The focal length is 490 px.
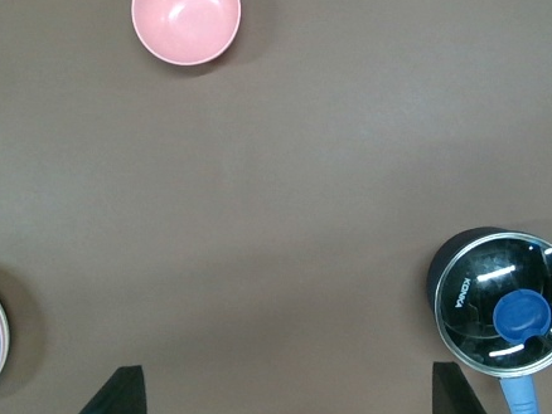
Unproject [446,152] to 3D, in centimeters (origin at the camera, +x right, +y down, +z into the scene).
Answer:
(22.5, -7.2, 62.4)

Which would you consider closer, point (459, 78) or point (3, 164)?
point (459, 78)

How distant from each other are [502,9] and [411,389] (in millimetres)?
521

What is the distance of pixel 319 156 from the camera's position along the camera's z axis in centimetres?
64.9

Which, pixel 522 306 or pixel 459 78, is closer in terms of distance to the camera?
pixel 522 306

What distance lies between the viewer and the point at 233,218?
0.671 metres

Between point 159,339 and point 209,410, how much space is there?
0.123 metres

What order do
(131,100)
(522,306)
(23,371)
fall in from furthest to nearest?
(23,371) → (131,100) → (522,306)

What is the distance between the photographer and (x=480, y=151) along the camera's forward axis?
618 millimetres

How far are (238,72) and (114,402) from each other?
0.573 meters

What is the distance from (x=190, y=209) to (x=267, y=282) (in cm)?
14.5

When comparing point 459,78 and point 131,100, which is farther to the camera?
point 131,100

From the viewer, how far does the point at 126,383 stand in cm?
14.1

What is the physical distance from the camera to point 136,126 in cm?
68.2

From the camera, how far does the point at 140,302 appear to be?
0.699 m

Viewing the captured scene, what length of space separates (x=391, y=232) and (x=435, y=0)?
310mm

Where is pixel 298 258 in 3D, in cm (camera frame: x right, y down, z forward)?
(3.1, 6.9, 66.2)

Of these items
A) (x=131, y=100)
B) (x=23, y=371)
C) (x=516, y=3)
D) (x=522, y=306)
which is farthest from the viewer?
(x=23, y=371)

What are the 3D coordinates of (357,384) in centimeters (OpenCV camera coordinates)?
(11.2, 24.3, 66.4)

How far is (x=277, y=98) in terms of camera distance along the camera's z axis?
65.1 cm

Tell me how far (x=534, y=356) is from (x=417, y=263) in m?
0.178

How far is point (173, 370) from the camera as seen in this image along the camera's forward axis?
69.9 cm

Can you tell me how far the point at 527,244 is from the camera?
53.2 centimetres
